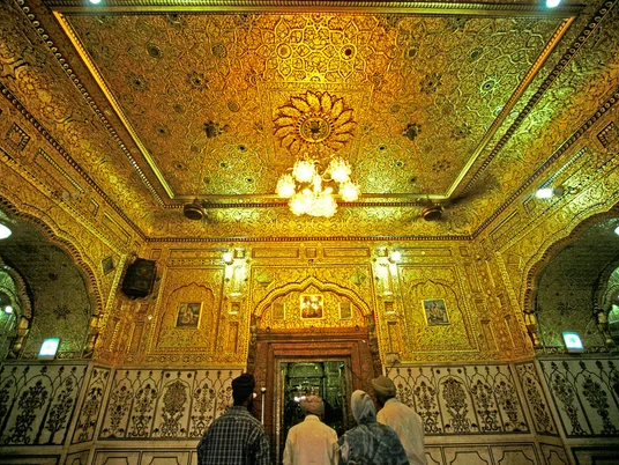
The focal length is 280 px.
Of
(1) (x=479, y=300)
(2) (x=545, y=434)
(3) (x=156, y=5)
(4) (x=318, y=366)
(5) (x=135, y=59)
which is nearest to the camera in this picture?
(3) (x=156, y=5)

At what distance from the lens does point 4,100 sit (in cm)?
313

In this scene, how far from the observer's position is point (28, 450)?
12.7 ft

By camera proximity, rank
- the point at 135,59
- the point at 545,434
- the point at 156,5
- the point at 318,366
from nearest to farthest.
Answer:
the point at 156,5, the point at 135,59, the point at 545,434, the point at 318,366

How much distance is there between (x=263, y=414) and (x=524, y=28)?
244 inches

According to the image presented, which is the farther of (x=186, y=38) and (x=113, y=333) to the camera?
(x=113, y=333)

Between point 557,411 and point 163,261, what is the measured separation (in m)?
7.25

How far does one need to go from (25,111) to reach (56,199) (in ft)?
3.94

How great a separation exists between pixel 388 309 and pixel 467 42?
4.28 m

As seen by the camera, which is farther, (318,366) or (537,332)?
(318,366)

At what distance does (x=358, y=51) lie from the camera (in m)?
3.29

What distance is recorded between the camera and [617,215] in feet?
11.5

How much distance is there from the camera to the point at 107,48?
3.12 m

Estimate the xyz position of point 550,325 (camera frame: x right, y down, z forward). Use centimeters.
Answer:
(398, 154, 466)

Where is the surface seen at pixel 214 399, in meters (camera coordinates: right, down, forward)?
(-1.61, 2.81, 4.68)

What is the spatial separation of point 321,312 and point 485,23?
15.7 ft

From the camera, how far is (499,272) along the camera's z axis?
5.31 m

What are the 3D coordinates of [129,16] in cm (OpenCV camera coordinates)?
(-187, -224, 289)

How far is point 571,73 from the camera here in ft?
11.1

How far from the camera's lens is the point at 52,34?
2.93 m

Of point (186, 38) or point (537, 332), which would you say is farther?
point (537, 332)

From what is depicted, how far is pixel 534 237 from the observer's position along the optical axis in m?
4.59

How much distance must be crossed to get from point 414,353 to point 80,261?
5808mm
